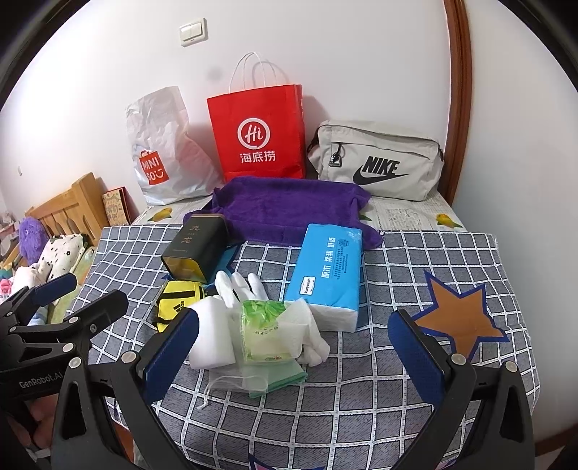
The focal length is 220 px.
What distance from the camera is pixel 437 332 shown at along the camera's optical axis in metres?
0.239

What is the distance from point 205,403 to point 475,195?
807 millimetres

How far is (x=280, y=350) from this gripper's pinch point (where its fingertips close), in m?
0.115

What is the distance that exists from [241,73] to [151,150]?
33.6cm

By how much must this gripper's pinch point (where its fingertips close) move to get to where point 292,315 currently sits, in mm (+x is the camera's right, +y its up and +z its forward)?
(-2, -40, 106)

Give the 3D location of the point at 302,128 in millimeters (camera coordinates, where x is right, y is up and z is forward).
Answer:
(23, 304, 523)

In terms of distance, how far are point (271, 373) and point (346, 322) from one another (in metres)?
0.109

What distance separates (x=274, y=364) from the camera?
230 mm

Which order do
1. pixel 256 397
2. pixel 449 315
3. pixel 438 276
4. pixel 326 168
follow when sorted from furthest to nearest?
1. pixel 326 168
2. pixel 438 276
3. pixel 449 315
4. pixel 256 397

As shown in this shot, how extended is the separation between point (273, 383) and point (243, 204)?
417 mm

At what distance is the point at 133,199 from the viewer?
30.96 inches

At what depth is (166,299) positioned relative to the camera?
0.961 feet

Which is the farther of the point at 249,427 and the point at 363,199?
the point at 363,199

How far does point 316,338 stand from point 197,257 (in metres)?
0.209

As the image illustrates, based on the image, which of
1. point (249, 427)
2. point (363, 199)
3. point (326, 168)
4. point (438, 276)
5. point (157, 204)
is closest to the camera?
point (249, 427)

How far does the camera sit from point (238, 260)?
385 mm

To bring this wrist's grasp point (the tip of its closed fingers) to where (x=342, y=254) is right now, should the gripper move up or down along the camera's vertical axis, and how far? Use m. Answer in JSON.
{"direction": "up", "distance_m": 0.024}

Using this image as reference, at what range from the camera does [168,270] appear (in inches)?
13.53

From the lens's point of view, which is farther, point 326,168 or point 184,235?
point 326,168

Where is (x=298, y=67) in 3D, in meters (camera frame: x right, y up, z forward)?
(0.014, 0.498, 0.475)

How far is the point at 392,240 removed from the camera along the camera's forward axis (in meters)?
0.386

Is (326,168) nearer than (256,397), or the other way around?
(256,397)

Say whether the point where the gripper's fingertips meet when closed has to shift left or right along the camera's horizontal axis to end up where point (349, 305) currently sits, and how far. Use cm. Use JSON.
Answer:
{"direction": "right", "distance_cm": 6.2}

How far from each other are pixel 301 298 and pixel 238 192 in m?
0.409

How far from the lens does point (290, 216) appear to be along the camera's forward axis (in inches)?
18.52

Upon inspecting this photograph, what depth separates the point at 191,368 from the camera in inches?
9.25

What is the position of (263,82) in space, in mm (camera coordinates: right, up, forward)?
(-85, 468, 510)
